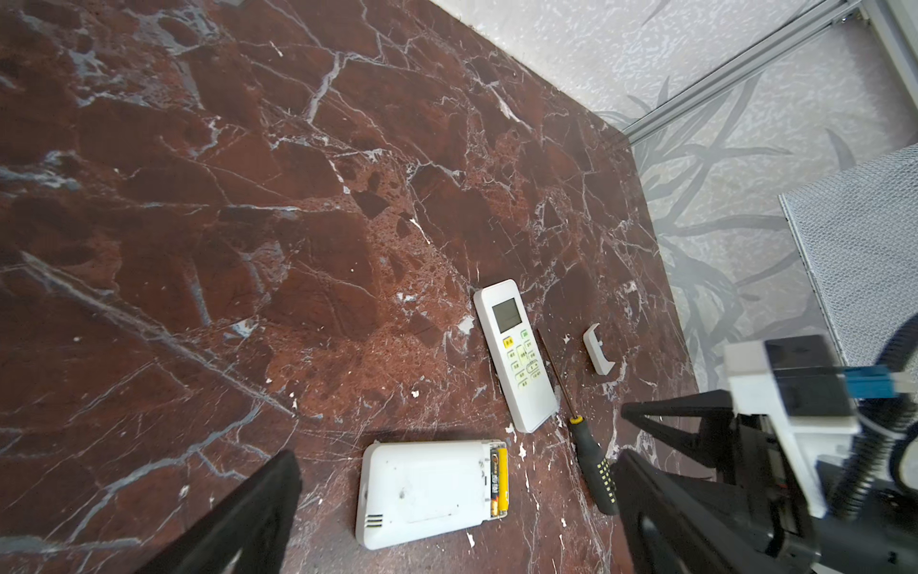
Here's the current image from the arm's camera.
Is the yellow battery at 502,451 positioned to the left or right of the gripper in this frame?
The yellow battery at 502,451? right.

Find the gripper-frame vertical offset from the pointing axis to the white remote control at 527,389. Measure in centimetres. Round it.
Go 13cm down.

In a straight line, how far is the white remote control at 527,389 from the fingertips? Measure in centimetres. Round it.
Approximately 22cm.

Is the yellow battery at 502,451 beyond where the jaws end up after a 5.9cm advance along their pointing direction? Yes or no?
Yes.

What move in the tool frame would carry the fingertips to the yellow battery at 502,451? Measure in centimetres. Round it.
It's 4cm right, 15cm down and 12cm forward.

